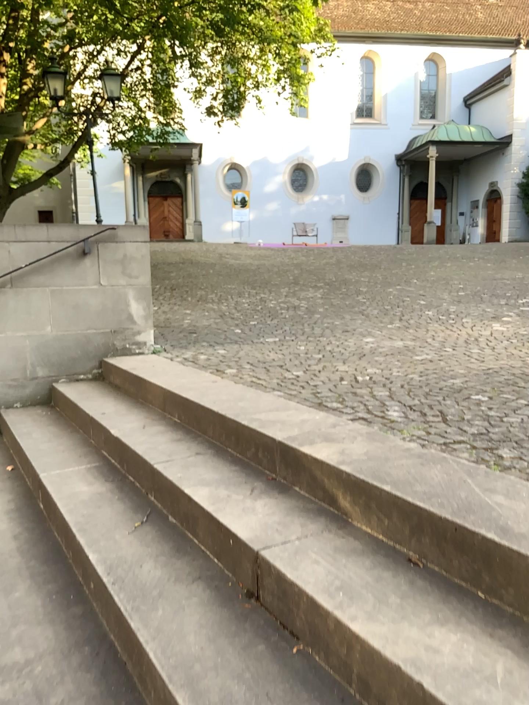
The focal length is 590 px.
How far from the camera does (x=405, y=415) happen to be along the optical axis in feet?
7.84

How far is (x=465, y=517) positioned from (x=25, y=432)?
2575 millimetres

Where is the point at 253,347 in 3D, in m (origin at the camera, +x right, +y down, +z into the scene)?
(-0.07, 0.02, 3.97)

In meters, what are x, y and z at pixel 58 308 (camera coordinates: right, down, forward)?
(-1.40, -0.25, 4.03)

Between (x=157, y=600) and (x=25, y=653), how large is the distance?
384mm

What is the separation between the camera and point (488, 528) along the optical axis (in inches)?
52.0

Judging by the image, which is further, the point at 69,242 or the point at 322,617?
the point at 69,242

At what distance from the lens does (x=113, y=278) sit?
414 cm

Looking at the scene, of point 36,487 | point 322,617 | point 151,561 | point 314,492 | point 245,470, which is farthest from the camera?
point 36,487

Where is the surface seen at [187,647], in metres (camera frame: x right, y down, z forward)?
(-0.18, 0.72, 1.40)

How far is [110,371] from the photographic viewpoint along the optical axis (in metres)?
3.49

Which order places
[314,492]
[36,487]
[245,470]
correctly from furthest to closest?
1. [36,487]
2. [245,470]
3. [314,492]

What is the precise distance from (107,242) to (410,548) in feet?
10.6

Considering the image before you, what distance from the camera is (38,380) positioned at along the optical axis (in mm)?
4008

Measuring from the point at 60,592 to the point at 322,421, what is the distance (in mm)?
1061

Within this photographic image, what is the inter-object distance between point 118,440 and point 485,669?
1.88 metres

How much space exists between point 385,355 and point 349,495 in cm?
200

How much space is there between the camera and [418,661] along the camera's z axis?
1.13m

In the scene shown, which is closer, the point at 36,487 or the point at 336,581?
the point at 336,581

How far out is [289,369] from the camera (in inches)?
136

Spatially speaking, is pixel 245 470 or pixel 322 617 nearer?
pixel 322 617

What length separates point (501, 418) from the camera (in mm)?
2297

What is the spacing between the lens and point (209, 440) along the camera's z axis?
2.57m
